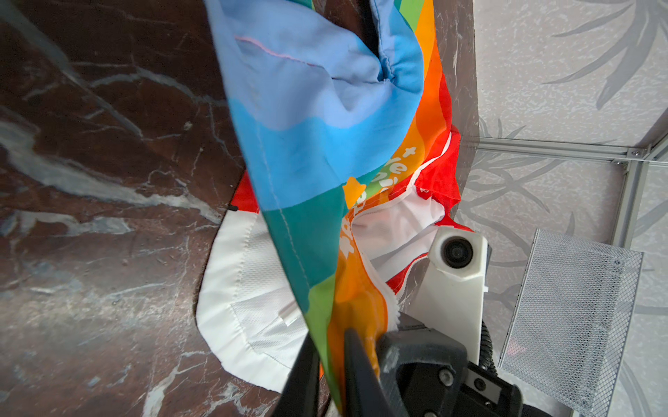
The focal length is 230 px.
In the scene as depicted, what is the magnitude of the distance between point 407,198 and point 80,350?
32.6 centimetres

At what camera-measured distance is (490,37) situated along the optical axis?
502mm

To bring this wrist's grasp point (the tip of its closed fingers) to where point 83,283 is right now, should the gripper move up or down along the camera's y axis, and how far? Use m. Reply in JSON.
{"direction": "up", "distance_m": 0.018}

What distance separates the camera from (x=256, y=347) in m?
0.191

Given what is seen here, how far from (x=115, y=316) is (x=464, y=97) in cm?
63.5

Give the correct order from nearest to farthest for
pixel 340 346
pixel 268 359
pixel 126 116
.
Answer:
pixel 340 346 → pixel 126 116 → pixel 268 359

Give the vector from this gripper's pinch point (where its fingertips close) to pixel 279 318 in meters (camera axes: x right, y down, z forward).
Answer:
(-0.043, 0.034, 0.099)

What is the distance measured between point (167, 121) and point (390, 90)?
0.541 ft

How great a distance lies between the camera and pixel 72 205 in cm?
10.0

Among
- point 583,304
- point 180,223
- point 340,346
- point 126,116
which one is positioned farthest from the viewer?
point 583,304

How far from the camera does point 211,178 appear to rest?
141mm

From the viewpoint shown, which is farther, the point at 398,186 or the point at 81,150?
the point at 398,186

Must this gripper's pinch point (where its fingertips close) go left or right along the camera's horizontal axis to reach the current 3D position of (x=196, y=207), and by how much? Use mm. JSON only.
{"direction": "left", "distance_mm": 80}

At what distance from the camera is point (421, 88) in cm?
20.5

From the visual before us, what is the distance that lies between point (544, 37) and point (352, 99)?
21.94 inches

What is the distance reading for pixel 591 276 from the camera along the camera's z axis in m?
0.582

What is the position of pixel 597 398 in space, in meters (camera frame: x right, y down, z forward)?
(0.592, 0.398, 0.522)

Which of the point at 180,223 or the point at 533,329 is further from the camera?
the point at 533,329

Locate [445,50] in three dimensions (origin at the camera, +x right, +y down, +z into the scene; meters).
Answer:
(0.180, -0.236, 0.374)

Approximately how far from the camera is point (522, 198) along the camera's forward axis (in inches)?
28.80

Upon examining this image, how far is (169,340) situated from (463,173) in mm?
760

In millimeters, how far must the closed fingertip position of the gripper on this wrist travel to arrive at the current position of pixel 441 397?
82

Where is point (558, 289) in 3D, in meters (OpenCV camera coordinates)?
(0.599, 0.203, 0.619)

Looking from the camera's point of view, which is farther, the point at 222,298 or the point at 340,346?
the point at 222,298

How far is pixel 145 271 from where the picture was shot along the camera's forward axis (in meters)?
0.126

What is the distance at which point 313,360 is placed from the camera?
0.076 meters

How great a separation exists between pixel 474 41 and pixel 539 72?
0.618 feet
